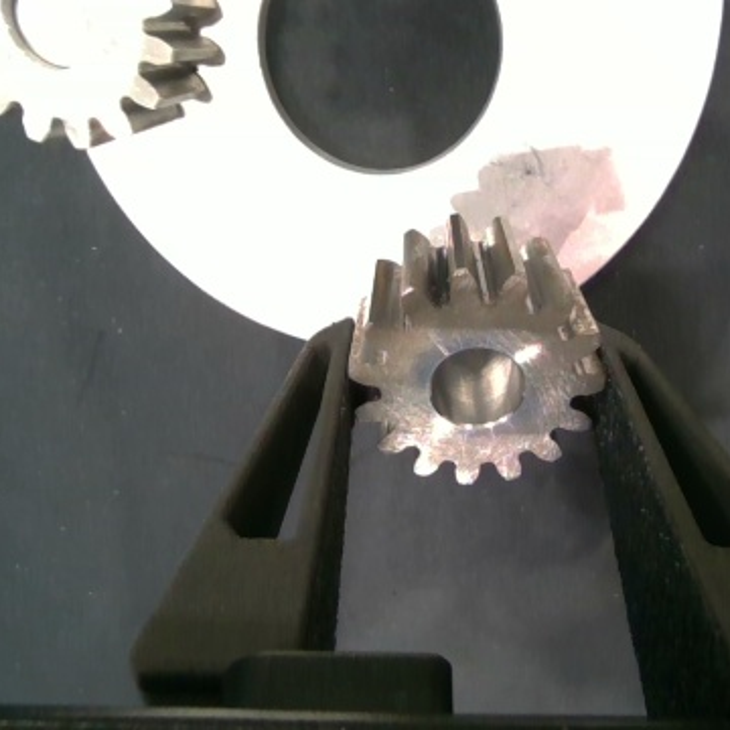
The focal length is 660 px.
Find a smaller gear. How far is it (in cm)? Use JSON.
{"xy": [473, 386], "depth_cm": 11.2}
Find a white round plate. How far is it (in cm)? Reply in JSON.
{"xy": [617, 183], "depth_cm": 14.6}
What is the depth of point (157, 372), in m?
0.177
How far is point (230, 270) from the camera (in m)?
0.157
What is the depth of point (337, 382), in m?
0.102
